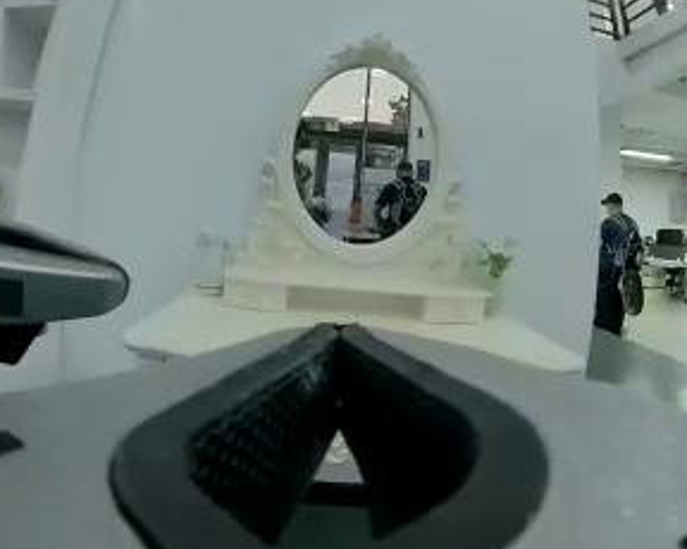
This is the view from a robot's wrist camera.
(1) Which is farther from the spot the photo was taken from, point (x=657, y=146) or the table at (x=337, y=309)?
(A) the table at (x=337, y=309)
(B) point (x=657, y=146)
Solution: (B) point (x=657, y=146)
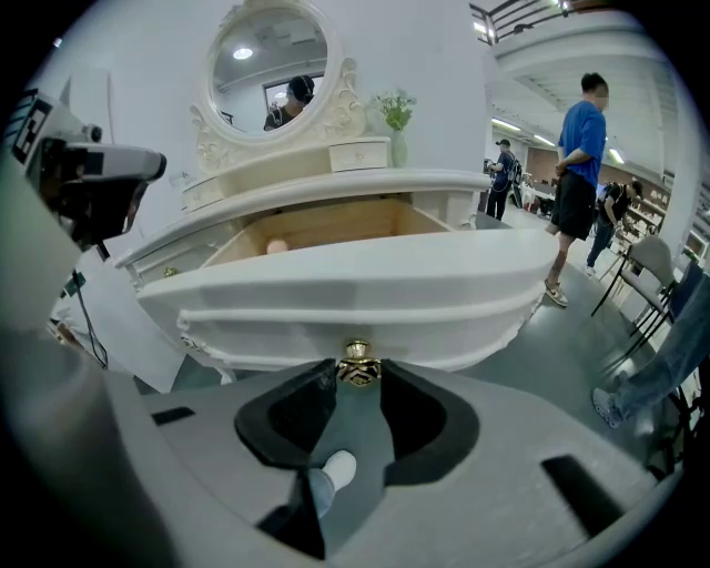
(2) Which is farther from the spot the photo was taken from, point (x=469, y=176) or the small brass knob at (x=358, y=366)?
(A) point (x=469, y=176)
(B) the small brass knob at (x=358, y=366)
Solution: (A) point (x=469, y=176)
